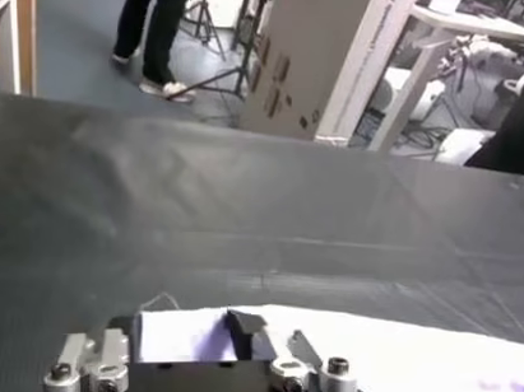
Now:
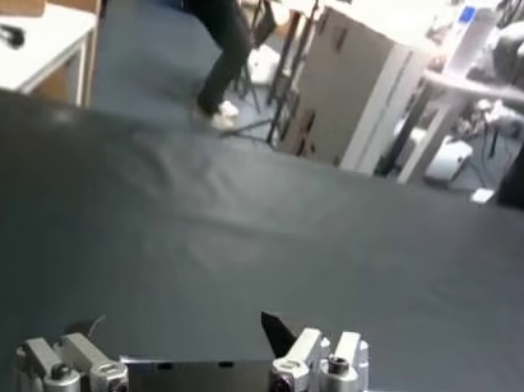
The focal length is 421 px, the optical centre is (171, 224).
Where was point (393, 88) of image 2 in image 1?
[380, 26]
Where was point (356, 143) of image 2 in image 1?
[339, 92]
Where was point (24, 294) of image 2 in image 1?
out of view
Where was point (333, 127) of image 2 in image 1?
[312, 75]
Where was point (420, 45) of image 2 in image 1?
out of view
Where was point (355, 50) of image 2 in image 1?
out of view
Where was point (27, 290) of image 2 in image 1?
out of view
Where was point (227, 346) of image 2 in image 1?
out of view
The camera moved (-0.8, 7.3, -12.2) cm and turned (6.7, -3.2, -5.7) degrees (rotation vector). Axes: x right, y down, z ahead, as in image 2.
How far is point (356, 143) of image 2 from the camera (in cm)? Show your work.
In image 1: (339, 92)
Lens distortion: small
Without the rotation = (339, 92) rotated by (-6.7, 3.2, 5.7) degrees = (372, 160)
Parallax in y = 160 - 143 = 17 px
Pixels from centre = 160 - 224 = -64 px
Depth = (focal length * move down - pixels from centre * move ahead) / parallax = (421 * 7.3 - (-64) * (-12.2)) / 17 = (3073.3 - 780.8) / 17 = 2292.5 / 17 = 134.9 cm
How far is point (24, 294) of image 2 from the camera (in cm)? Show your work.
In image 1: out of view, so can't triangulate
Estimated depth ≈ 25.8 cm
